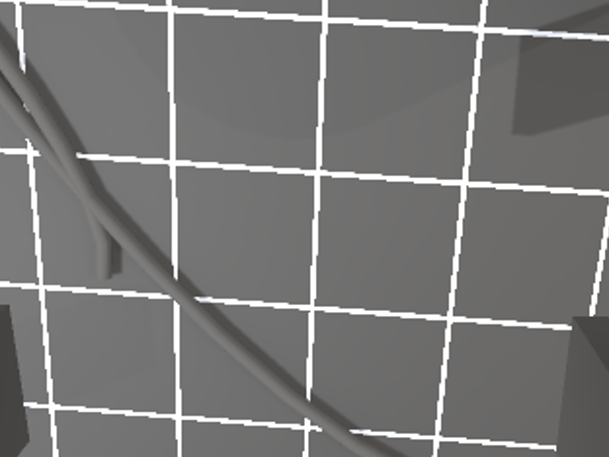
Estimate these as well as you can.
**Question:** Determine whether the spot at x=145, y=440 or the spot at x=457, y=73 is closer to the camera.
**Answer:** spot at x=457, y=73

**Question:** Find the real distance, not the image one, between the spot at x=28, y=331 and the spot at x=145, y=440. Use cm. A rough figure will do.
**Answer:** 5

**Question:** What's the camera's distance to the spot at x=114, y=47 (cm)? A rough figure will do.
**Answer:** 19

